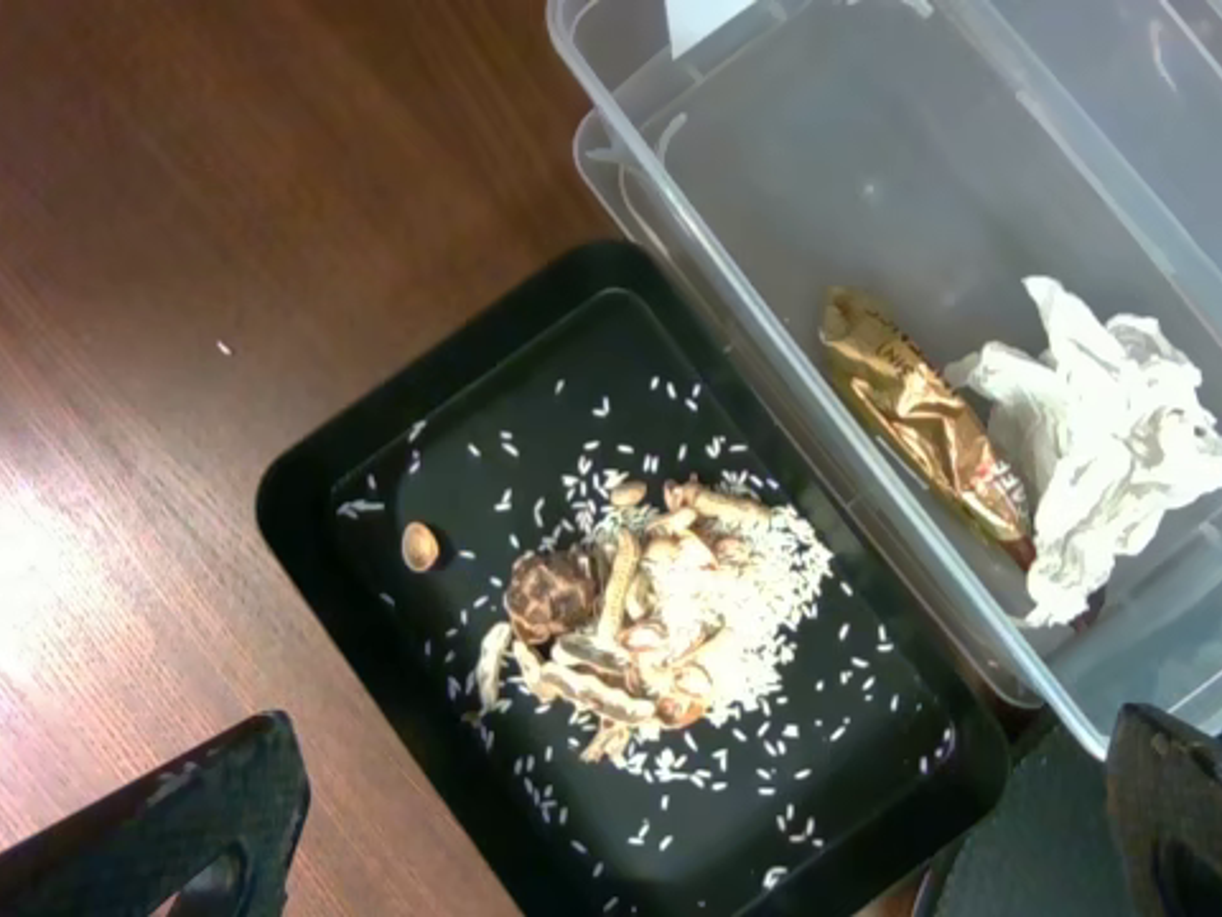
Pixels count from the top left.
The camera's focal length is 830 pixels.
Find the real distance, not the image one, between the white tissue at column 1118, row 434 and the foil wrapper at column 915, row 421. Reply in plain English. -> Close to 7.6 cm.
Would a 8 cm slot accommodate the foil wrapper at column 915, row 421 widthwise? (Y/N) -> Y
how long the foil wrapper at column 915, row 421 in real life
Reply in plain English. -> My estimate is 11.7 cm.
